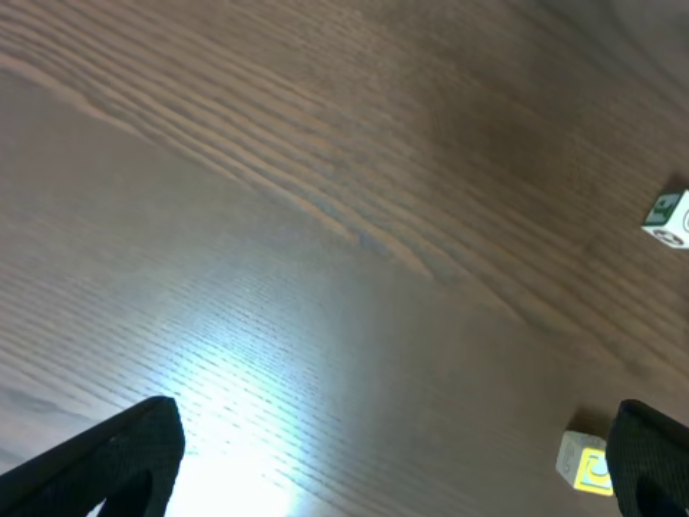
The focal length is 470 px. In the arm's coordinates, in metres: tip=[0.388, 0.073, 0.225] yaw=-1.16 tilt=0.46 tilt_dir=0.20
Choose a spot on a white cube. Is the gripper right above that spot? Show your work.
White cube: at (682, 220)
Where the gripper would land: (354, 304)
Error right in the picture ~ 0.222 m
Error up in the picture ~ 0.061 m
Picture right, in the arm's axes = (cos(yaw), sin(yaw)) = (cos(-1.16), sin(-1.16)) = (0.399, -0.917)
Picture up, in the arm's axes = (-sin(yaw), cos(yaw)) = (0.917, 0.399)
Move = error right * picture right + error up * picture up = 0.222 * (0.399, -0.917) + 0.061 * (0.917, 0.399) = (0.145, -0.179) m
Goal = tip + move = (0.388, 0.073) + (0.145, -0.179) = (0.533, -0.106) m
Distance to move = sqrt(0.145**2 + (-0.179)**2) = 0.230 m
Lined up (within 0.02 m)? 0.230 >= 0.02, so no
